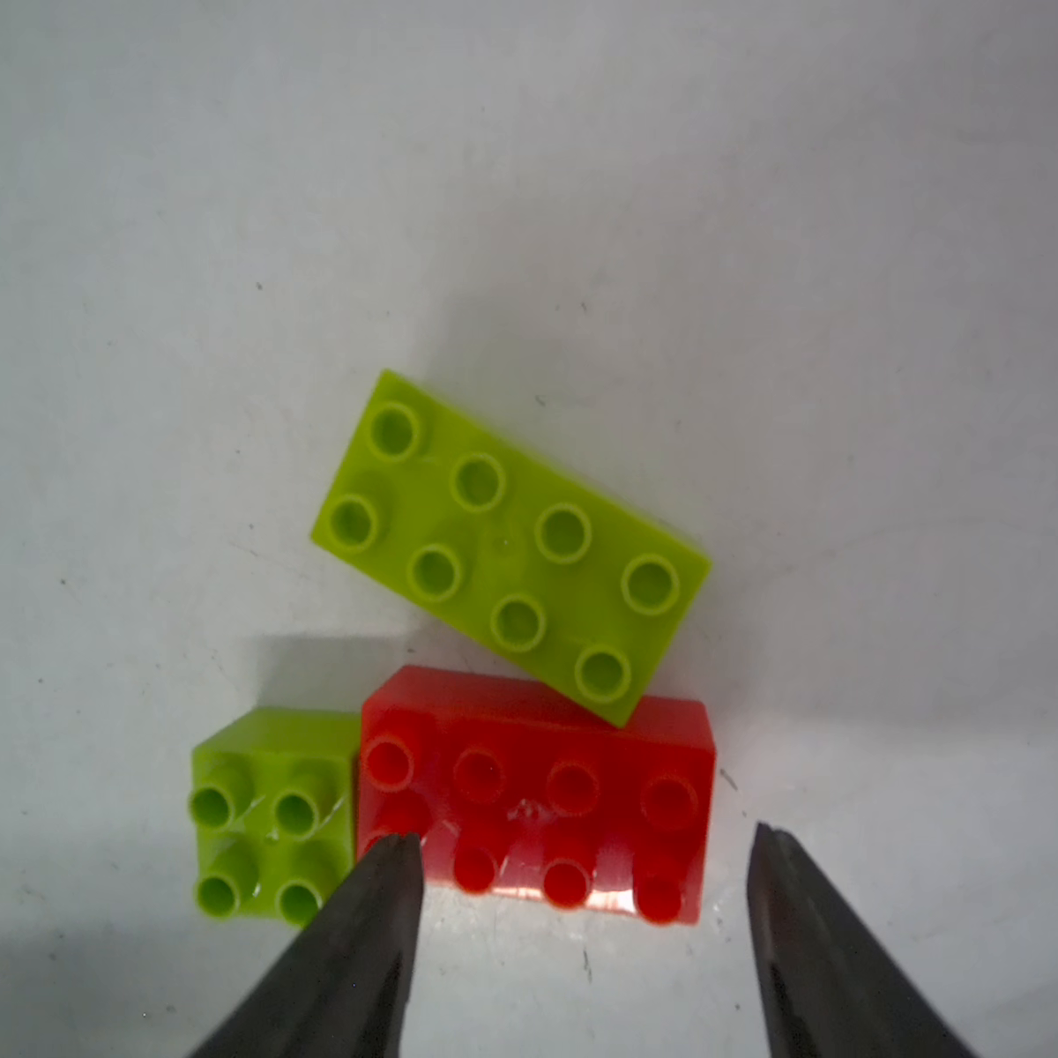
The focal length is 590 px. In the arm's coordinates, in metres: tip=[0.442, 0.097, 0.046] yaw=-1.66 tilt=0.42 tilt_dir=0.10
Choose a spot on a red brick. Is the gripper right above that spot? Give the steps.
Red brick: at (535, 795)
Spot straight below the gripper: (590, 828)
Gap right in the image ≈ -0.010 m
Gap up in the image ≈ 0.004 m
Image right, in the arm's axes = (cos(yaw), sin(yaw)) = (cos(-1.66), sin(-1.66)) = (-0.089, -0.996)
Image up, in the arm's axes = (-sin(yaw), cos(yaw)) = (0.996, -0.089)
Move = gap right · image right + gap up · image up = -0.010 · (-0.089, -0.996) + 0.004 · (0.996, -0.089) = (0.005, 0.010) m
Target = tip + move = (0.442, 0.097) + (0.005, 0.010) = (0.447, 0.107) m
Distance to move = √(0.005² + 0.010²) = 0.011 m
Lined up (within 0.02 m)? 0.011 < 0.02, so yes
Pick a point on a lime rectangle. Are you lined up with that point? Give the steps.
Lime rectangle: at (509, 544)
Spot straight below the gripper: (590, 828)
Gap right in the image ≈ -0.015 m
Gap up in the image ≈ 0.047 m
Image right, in the arm's axes = (cos(yaw), sin(yaw)) = (cos(-1.66), sin(-1.66)) = (-0.089, -0.996)
Image up, in the arm's axes = (-sin(yaw), cos(yaw)) = (0.996, -0.089)
Move = gap right · image right + gap up · image up = -0.015 · (-0.089, -0.996) + 0.047 · (0.996, -0.089) = (0.048, 0.011) m
Target = tip + move = (0.442, 0.097) + (0.048, 0.011) = (0.490, 0.108) m
Distance to move = √(0.048² + 0.011²) = 0.049 m
Lined up (within 0.02 m)? 0.049 ≥ 0.02, so no
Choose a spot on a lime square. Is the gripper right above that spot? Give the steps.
Lime square: at (271, 817)
Spot straight below the gripper: (590, 828)
Gap right in the image ≈ -0.058 m
Gap up in the image ≈ 0.000 m
Image right, in the arm's axes = (cos(yaw), sin(yaw)) = (cos(-1.66), sin(-1.66)) = (-0.089, -0.996)
Image up, in the arm's axes = (-sin(yaw), cos(yaw)) = (0.996, -0.089)
Move = gap right · image right + gap up · image up = -0.058 · (-0.089, -0.996) + 0.000 · (0.996, -0.089) = (0.005, 0.058) m
Target = tip + move = (0.442, 0.097) + (0.005, 0.058) = (0.447, 0.155) m
Distance to move = √(0.005² + 0.058²) = 0.058 m
Lined up (within 0.02 m)? 0.058 ≥ 0.02, so no
